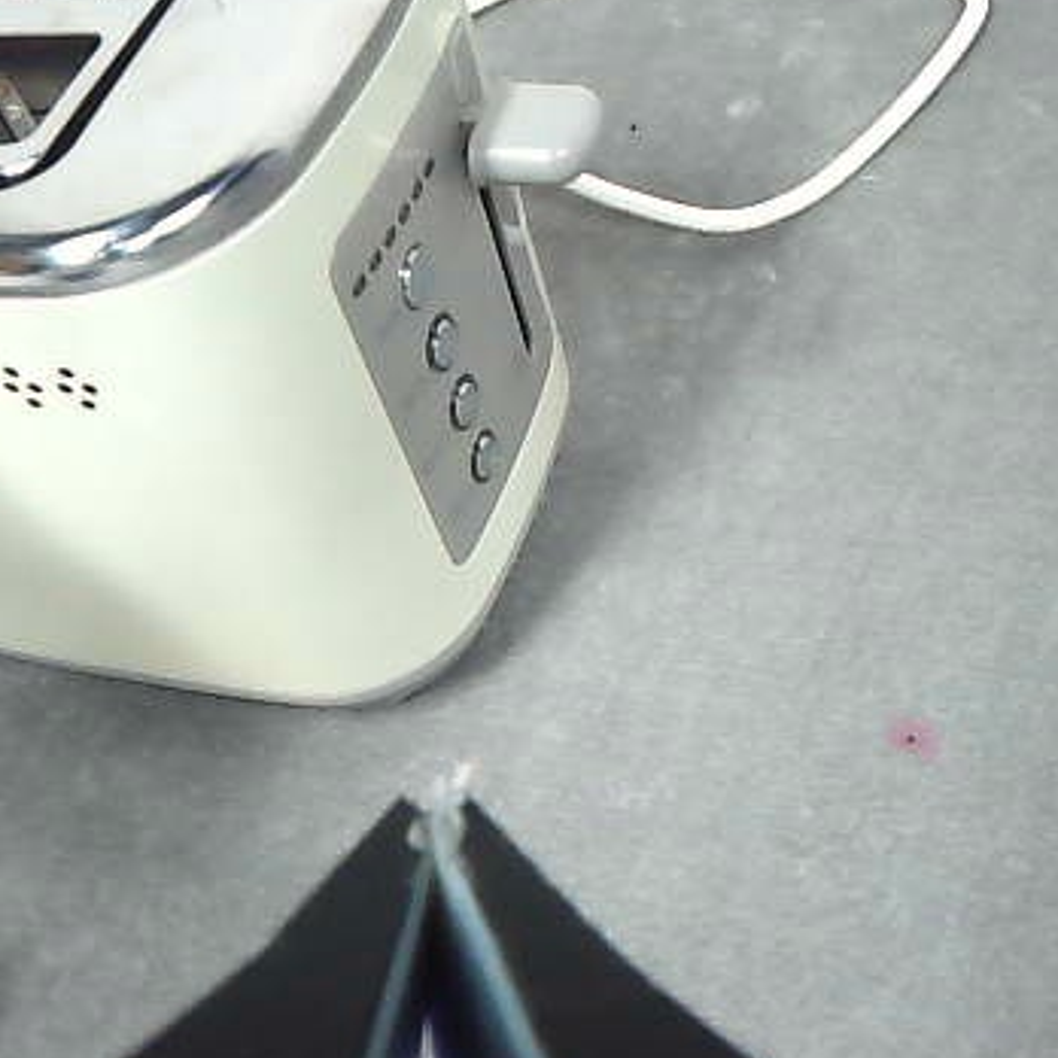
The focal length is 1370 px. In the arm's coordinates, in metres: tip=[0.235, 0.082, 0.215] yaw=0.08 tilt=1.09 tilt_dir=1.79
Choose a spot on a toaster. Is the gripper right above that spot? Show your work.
Toaster: at (31, 214)
Spot straight below the gripper: below the image
Error right in the image ≈ -0.087 m
Error up in the image ≈ 0.147 m
Image right, in the arm's axes = (cos(yaw), sin(yaw)) = (cos(0.08), sin(0.08)) = (0.997, 0.080)
Image up, in the arm's axes = (-sin(yaw), cos(yaw)) = (-0.080, 0.997)
Move = error right × image right + error up × image up = -0.087 × (0.997, 0.080) + 0.147 × (-0.080, 0.997) = (-0.098, 0.140) m
New position = tip + move = (0.235, 0.082) + (-0.098, 0.140) = (0.137, 0.222) m
Distance to move = √((-0.098)² + 0.140²) = 0.171 m
Lined up (within 0.02 m)? 0.171 ≥ 0.02, so no
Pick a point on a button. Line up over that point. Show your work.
Button: at (466, 402)
Spot straight below the gripper: below the image
Error right in the image ≈ -0.027 m
Error up in the image ≈ 0.183 m
Image right, in the arm's axes = (cos(yaw), sin(yaw)) = (cos(0.08), sin(0.08)) = (0.997, 0.080)
Image up, in the arm's axes = (-sin(yaw), cos(yaw)) = (-0.080, 0.997)
Move = error right × image right + error up × image up = -0.027 × (0.997, 0.080) + 0.183 × (-0.080, 0.997) = (-0.042, 0.180) m
New position = tip + move = (0.235, 0.082) + (-0.042, 0.180) = (0.193, 0.262) m
Distance to move = √((-0.042)² + 0.180²) = 0.185 m
Lined up before moving (within 0.02 m)? 0.185 ≥ 0.02, so no
